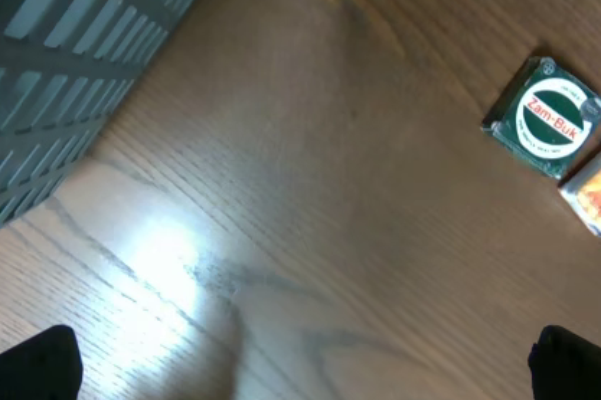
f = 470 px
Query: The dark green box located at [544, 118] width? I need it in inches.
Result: 2.6
